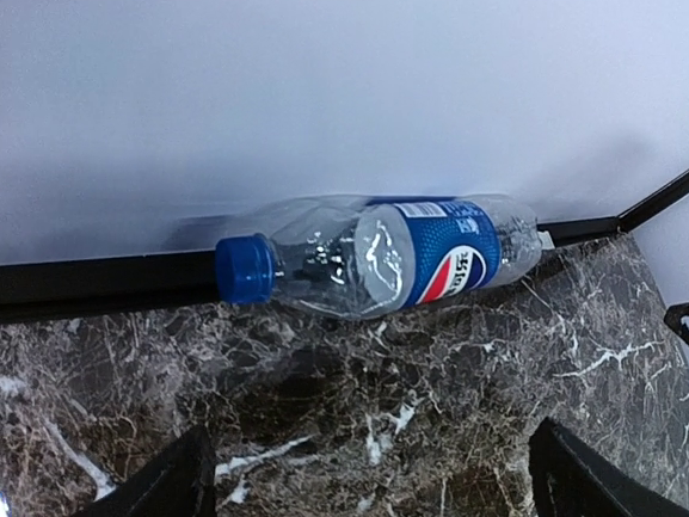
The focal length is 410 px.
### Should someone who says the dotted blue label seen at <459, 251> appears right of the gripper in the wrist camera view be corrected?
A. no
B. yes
A

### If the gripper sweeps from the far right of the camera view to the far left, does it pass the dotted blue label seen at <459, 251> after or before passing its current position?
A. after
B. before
B

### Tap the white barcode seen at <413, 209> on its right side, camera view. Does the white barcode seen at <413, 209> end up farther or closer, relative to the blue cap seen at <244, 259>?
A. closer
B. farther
A

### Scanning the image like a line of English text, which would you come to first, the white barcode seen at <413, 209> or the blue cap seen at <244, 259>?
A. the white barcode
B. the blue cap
B

